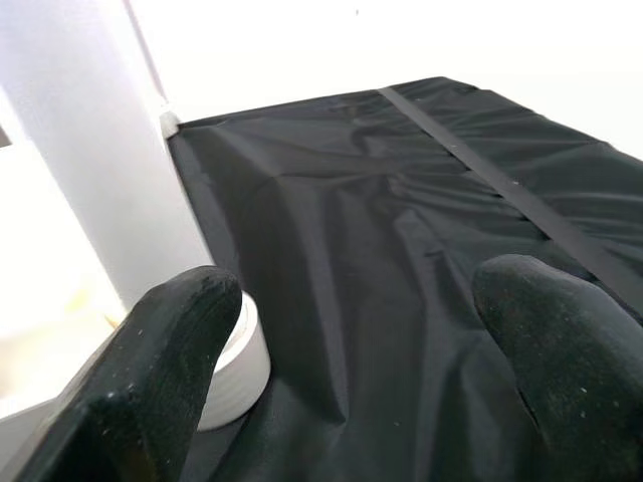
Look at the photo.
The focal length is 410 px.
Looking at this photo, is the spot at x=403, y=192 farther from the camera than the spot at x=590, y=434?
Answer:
Yes.
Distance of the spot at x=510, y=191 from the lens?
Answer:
The spot at x=510, y=191 sits about 34.7 centimeters away.
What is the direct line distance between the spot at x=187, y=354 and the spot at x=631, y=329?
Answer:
They're about 7.3 centimeters apart.
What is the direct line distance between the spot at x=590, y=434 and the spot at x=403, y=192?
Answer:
About 31.4 centimeters.
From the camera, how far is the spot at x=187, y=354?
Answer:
The camera is 7.1 centimeters from the spot at x=187, y=354.
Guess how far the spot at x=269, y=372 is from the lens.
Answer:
I'd say 21.2 centimeters.
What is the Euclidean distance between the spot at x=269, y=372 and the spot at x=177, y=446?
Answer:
roughly 14.9 centimeters
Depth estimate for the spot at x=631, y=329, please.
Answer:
That's 6.2 centimeters.
